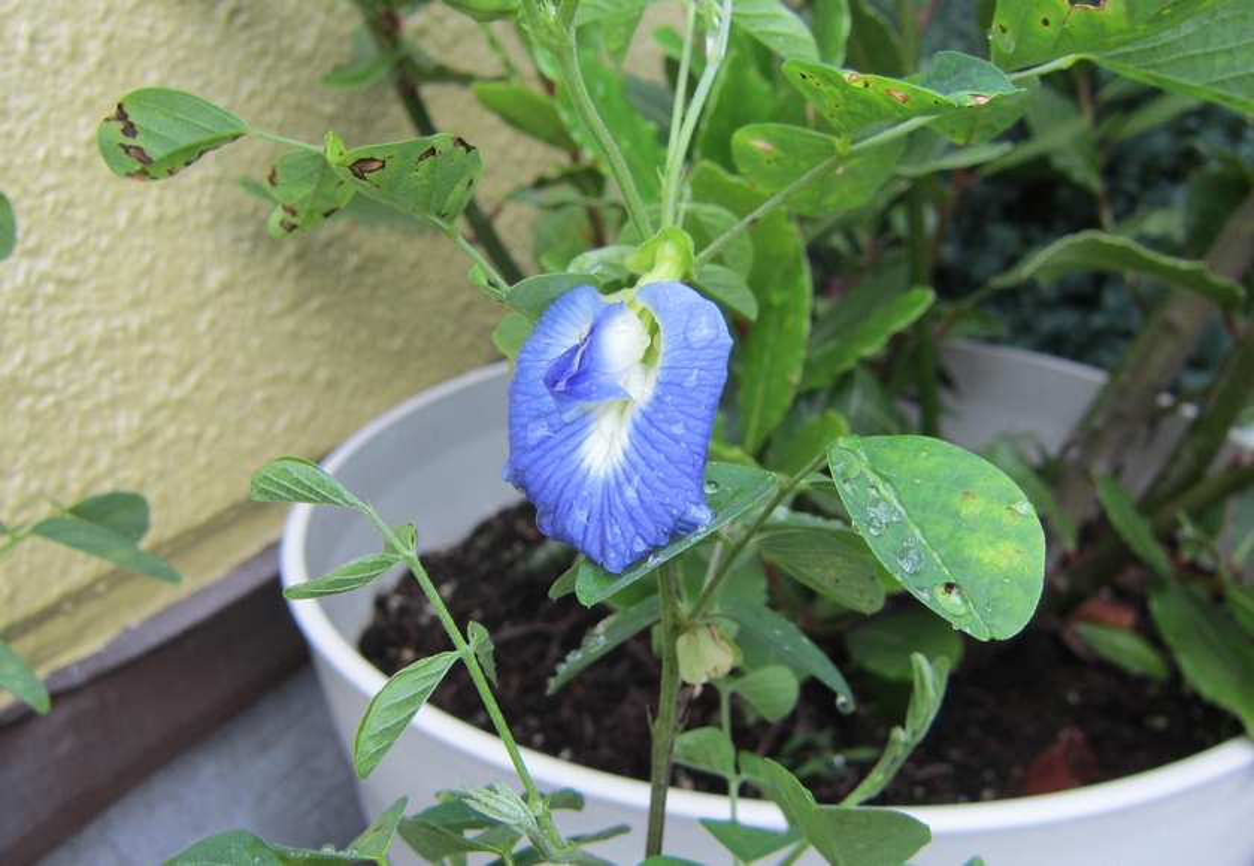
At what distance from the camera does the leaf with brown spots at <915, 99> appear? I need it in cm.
21.2
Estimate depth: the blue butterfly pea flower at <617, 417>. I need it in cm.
21.7
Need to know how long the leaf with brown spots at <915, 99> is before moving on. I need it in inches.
1.7
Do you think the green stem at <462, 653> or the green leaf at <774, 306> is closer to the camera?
green stem
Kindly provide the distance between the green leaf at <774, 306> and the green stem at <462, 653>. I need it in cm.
16.7
